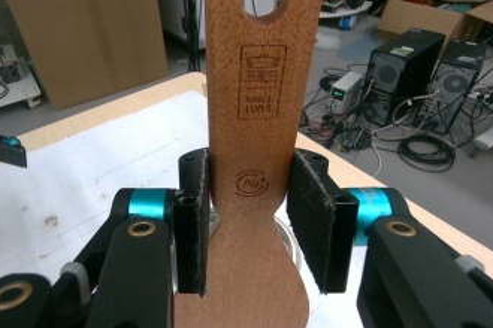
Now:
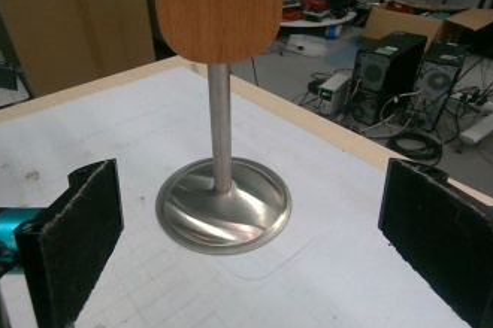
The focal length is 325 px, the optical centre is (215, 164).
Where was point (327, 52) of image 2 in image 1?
[341, 45]
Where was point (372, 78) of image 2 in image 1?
[386, 79]
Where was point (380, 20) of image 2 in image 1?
[396, 12]
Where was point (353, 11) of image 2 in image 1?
[369, 0]
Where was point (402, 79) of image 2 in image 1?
[417, 80]
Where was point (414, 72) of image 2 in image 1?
[430, 72]
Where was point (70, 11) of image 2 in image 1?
[80, 7]
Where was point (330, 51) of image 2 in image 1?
[344, 44]
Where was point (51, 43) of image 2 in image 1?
[61, 40]
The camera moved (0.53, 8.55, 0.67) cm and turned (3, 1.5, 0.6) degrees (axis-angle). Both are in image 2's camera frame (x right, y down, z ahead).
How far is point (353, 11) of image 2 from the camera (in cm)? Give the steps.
Same point in image 1: (369, 0)
Lens distortion: small
With the camera's turn undone = (369, 0) rotated by (-3, -1.5, -0.6) degrees = (354, 21)
Shift in y = 21 - 11 = 10 px
Pixels from centre = 21 - 164 = -143 px
Depth = (focal length × move down - pixels from centre × move ahead) / shift = (325 × 8.55 - (-143) × 0.67) / 10 = (2778.75 - (-95.81)) / 10 = 2874.56 / 10 = 287.5 cm
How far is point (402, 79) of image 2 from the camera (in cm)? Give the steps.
Same point in image 1: (417, 80)
Lens distortion: small
With the camera's turn undone = (417, 80) rotated by (-3, -1.5, -0.6) degrees = (402, 97)
Shift in y = 97 - 79 = 18 px
Pixels from centre = 97 - 164 = -67 px
Depth = (focal length × move down - pixels from centre × move ahead) / shift = (325 × 8.55 - (-67) × 0.67) / 18 = (2778.75 - (-44.89)) / 18 = 2823.64 / 18 = 156.9 cm
